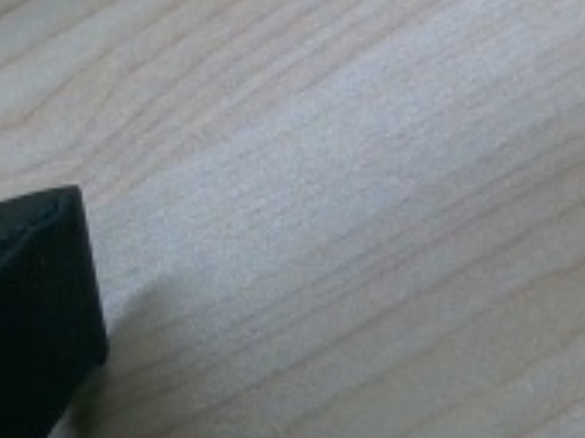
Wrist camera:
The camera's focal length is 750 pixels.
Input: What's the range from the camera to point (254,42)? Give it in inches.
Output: 5
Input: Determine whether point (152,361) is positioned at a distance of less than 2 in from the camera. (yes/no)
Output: No
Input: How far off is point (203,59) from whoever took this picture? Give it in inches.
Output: 5
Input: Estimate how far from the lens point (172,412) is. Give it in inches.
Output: 4
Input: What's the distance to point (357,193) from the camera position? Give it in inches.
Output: 4
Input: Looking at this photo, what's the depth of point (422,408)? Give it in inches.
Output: 4
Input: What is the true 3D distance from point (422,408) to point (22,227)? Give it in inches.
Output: 2
